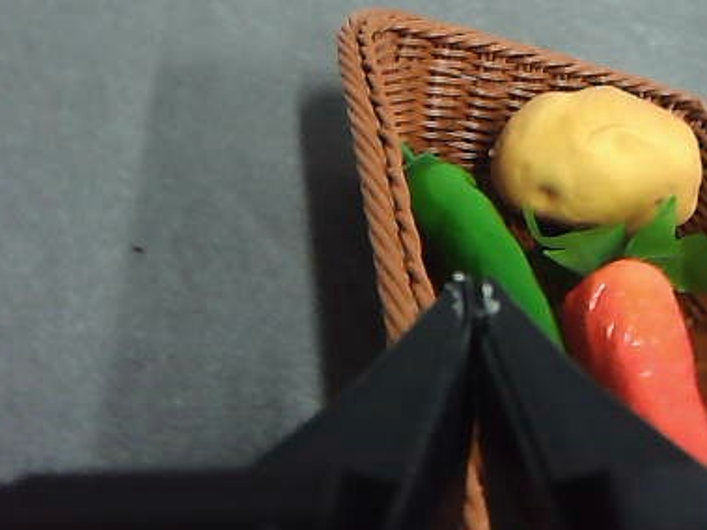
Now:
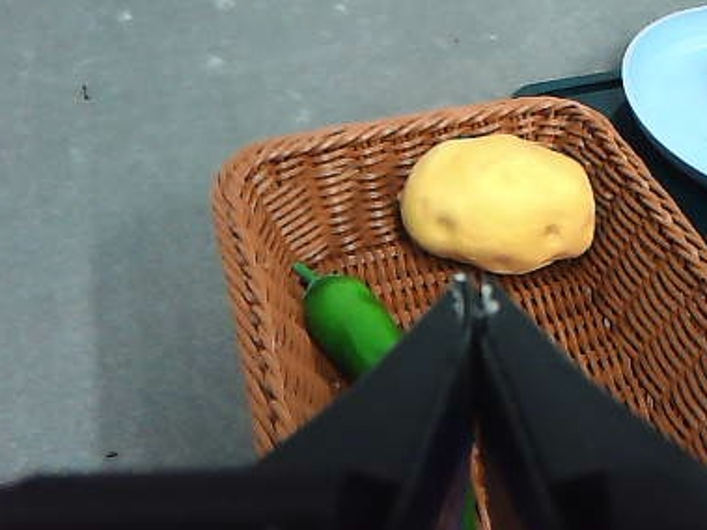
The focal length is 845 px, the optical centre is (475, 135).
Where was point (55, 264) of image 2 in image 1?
[114, 64]
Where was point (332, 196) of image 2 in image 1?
[436, 97]
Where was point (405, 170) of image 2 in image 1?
[516, 102]
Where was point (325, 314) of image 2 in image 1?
[427, 191]
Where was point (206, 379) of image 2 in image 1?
[257, 221]
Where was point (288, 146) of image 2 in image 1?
[417, 25]
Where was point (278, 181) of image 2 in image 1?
[396, 56]
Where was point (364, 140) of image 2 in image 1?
[491, 52]
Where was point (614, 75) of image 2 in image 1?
hidden
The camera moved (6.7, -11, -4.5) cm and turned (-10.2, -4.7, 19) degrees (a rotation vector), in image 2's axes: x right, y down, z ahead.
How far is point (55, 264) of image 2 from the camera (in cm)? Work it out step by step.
In image 1: (114, 64)
Lens distortion: small
Without the rotation = (114, 64) rotated by (10.2, 4.7, -19) degrees = (159, 27)
Parallax in y = 27 - 264 = -237 px
Pixels from centre = 27 - 135 = -108 px
Depth = (focal length · move down - pixels from centre · move ahead) / parallax = (845 · (-11) - (-108) · (-4.5)) / (-237) = (-9295 - 486) / (-237) = -9781 / (-237) = 41.3 cm
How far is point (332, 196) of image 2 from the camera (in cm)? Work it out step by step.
In image 1: (436, 97)
Lens distortion: small
Without the rotation = (436, 97) rotated by (10.2, 4.7, -19) degrees = (469, -50)
Parallax in y = -50 - 196 = -246 px
Pixels from centre = -50 - 135 = -185 px
Depth = (focal length · move down - pixels from centre · move ahead) / parallax = (845 · (-11) - (-185) · (-4.5)) / (-246) = (-9295 - 832.5) / (-246) = -10127.5 / (-246) = 41.2 cm
